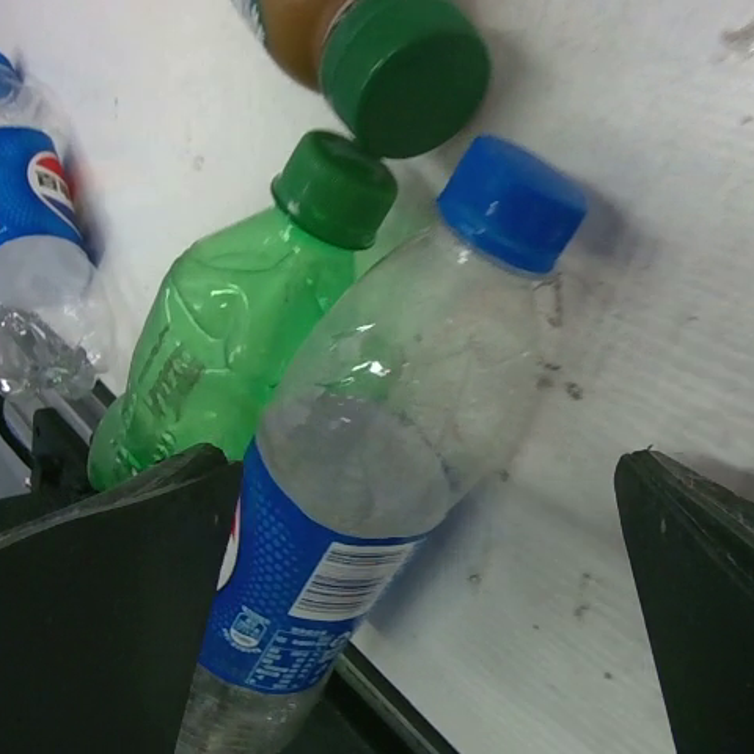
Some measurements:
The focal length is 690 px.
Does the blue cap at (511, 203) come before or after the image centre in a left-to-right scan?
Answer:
After
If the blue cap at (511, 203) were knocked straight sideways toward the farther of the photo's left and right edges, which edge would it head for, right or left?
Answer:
Left
